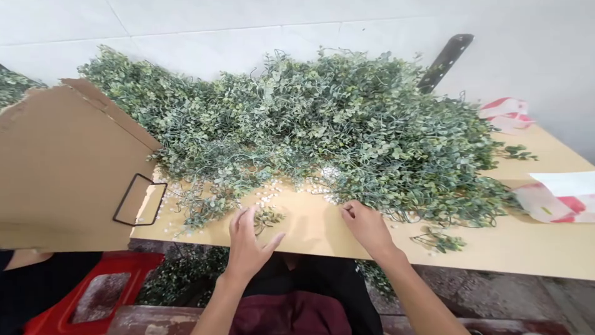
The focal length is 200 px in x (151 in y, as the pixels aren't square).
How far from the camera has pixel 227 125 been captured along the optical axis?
59.0 centimetres

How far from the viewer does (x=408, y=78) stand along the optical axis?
48.8cm

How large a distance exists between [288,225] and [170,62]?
74.9 cm

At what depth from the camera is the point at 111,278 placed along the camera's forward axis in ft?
3.36

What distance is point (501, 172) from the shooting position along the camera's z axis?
2.000ft

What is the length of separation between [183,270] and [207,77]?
4.008ft

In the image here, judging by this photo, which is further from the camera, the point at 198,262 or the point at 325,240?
the point at 198,262

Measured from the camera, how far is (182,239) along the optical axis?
17.41 inches

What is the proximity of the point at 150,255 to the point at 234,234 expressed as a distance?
105.8 cm

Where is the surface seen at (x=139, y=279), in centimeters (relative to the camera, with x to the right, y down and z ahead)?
(-75.9, 71.0, 90.7)

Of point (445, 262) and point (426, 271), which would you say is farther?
point (426, 271)

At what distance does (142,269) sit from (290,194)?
1.01m

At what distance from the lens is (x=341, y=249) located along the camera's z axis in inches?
18.32

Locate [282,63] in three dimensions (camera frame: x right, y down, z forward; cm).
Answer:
(-4.0, -37.6, 50.4)

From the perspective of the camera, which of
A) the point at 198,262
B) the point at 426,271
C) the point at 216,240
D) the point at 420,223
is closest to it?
the point at 216,240

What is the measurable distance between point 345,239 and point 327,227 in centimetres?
4.6

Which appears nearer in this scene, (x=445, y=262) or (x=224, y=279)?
(x=224, y=279)

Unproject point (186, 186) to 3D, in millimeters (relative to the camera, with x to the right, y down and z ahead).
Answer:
(-311, 73, 518)

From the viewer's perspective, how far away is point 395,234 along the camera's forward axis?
0.50 meters

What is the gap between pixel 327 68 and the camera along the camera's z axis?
0.51 meters

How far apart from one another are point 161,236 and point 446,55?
0.97 m

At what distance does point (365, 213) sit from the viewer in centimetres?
44.4

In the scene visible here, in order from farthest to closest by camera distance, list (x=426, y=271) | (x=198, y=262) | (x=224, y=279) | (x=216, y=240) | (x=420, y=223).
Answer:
1. (x=426, y=271)
2. (x=198, y=262)
3. (x=420, y=223)
4. (x=216, y=240)
5. (x=224, y=279)
